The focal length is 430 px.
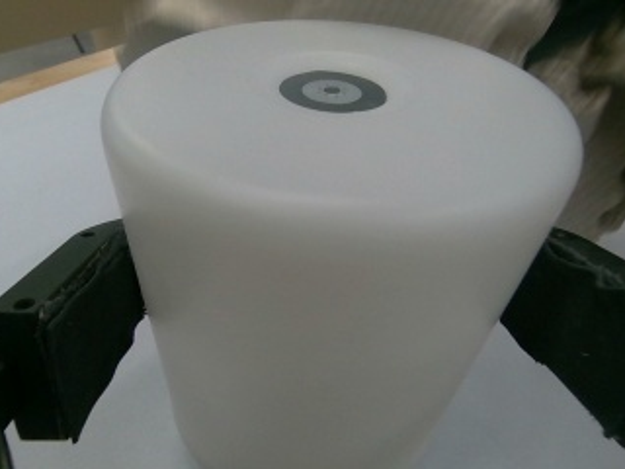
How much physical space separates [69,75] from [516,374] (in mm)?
457

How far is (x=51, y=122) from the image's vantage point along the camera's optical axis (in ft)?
0.986

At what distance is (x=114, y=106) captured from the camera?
0.191 feet

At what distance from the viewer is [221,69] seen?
67mm

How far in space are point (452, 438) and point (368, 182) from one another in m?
0.139

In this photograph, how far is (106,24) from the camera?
66.07 inches

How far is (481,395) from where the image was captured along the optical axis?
0.169m

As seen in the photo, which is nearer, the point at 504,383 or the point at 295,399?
the point at 295,399

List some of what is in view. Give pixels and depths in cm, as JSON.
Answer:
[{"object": "cylinder", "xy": [331, 284], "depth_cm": 5.1}]

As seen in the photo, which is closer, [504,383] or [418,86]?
[418,86]

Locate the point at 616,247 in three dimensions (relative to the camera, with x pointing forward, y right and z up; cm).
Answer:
(23.5, 15.8, -0.7)

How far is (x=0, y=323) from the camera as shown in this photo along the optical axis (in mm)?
59

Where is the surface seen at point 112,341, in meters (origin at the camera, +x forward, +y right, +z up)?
(0.078, -0.039, -0.021)

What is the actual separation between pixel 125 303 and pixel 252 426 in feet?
0.113

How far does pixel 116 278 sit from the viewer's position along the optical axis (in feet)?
0.255

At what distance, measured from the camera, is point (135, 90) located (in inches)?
2.40

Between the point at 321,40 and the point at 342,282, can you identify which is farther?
the point at 321,40
